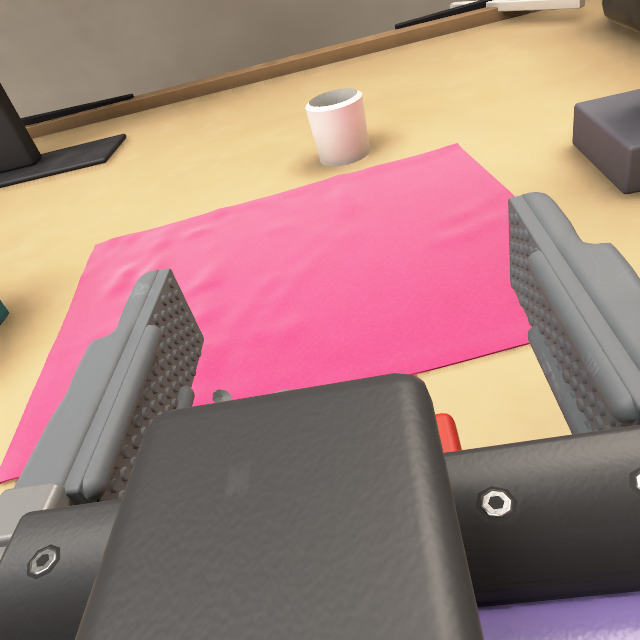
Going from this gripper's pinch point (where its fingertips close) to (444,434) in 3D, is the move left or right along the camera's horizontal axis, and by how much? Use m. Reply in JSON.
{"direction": "right", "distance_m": 0.026}

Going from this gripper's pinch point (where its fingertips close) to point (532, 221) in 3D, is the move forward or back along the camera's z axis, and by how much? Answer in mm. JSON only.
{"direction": "back", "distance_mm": 27}

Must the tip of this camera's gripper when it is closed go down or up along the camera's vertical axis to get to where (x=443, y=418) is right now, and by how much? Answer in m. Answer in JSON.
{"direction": "down", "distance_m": 0.039}

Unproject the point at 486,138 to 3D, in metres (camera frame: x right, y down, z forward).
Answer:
(0.155, -0.169, 0.502)

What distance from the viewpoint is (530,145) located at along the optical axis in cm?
46.9

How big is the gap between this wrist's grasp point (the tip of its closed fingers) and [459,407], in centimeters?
13.4

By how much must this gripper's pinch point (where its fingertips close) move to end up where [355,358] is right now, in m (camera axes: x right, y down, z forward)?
(0.014, 0.035, 0.149)

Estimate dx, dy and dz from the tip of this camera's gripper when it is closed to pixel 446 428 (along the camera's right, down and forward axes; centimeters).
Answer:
(2.7, 4.2, -1.7)

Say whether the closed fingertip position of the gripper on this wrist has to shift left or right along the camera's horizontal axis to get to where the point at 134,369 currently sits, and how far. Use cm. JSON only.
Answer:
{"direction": "left", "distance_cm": 4.8}

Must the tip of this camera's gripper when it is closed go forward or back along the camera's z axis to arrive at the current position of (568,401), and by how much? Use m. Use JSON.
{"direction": "back", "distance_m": 0.043}

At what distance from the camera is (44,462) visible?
0.10 metres

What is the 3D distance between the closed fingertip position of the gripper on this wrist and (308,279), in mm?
226

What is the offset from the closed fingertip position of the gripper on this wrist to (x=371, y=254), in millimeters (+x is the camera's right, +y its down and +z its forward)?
(31, -34, 231)

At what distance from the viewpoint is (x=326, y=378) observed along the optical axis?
0.30 m

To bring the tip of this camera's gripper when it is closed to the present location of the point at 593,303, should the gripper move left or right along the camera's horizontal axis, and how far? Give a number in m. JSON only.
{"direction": "right", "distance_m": 0.046}

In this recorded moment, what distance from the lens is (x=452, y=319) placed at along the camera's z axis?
0.31 metres

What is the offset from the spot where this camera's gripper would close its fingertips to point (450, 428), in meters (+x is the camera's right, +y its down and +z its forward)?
(0.028, 0.042, -0.017)
